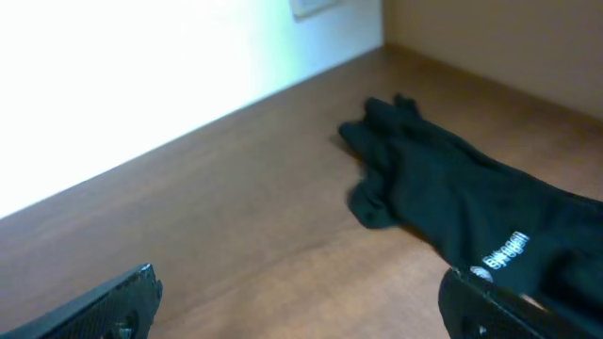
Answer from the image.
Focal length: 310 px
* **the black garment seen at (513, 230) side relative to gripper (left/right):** Right.
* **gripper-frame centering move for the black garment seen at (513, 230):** 222 millimeters to the right, 118 millimeters down.
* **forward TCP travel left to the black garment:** 189 millimeters.
